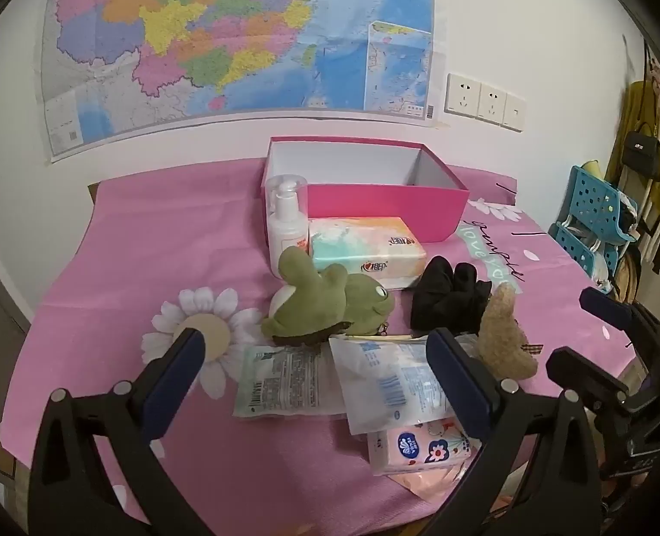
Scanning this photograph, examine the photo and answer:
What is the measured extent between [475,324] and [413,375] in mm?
124

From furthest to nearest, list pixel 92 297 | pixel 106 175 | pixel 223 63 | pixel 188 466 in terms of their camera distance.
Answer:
1. pixel 106 175
2. pixel 223 63
3. pixel 92 297
4. pixel 188 466

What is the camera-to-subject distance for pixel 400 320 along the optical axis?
273 millimetres

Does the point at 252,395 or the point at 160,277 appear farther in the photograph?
the point at 160,277

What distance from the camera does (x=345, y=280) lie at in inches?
8.85

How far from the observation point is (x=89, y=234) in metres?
0.35

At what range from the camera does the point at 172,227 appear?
37.6 cm

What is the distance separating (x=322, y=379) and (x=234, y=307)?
0.13m

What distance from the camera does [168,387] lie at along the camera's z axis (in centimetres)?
6.9

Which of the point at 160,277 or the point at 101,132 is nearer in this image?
the point at 160,277

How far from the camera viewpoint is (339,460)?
0.16 metres

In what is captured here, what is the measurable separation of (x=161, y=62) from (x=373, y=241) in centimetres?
49.5

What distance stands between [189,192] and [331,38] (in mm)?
394

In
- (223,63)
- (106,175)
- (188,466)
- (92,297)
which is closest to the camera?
(188,466)

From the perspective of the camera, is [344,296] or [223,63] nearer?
[344,296]

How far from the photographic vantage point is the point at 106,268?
289 millimetres

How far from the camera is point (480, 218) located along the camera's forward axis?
18.29 inches

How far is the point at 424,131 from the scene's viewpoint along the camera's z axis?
474 millimetres

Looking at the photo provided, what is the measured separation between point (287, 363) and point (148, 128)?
510mm

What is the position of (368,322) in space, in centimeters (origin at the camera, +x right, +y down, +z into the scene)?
(3.4, 4.8, 22.8)

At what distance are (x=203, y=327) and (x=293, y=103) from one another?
402mm

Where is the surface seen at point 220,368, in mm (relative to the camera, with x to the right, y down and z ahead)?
(-99, 93, 216)

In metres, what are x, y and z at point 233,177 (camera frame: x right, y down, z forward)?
(-0.181, -0.171, 0.456)
